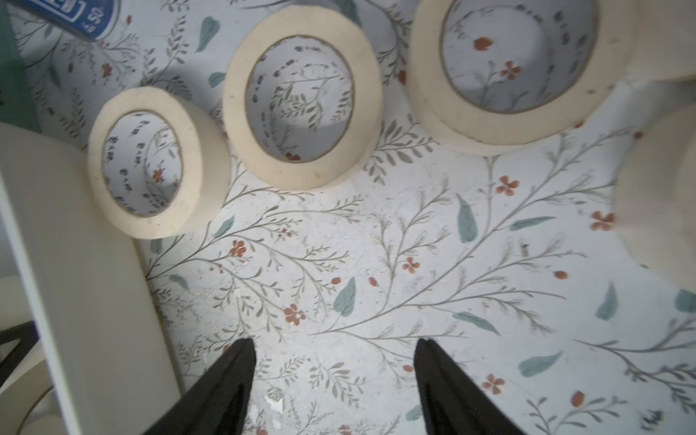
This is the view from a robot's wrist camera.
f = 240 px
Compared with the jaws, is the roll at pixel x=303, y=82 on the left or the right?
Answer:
left
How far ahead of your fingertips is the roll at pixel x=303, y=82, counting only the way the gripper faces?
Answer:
about 16.9 cm
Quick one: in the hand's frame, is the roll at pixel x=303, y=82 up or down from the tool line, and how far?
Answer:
8.8 cm up
